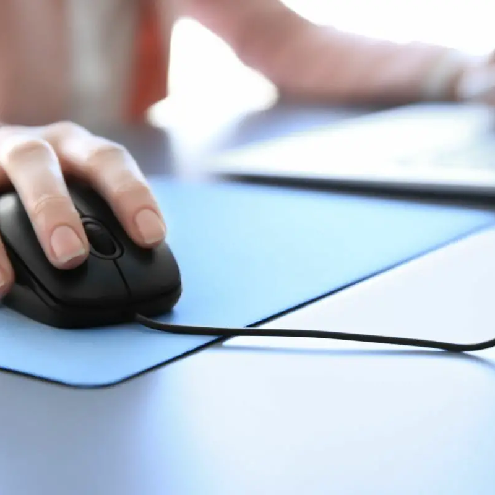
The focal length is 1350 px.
**How wide is the black computer mouse at (93, 280), for grasping purposes?**
Something like 6.5 cm.

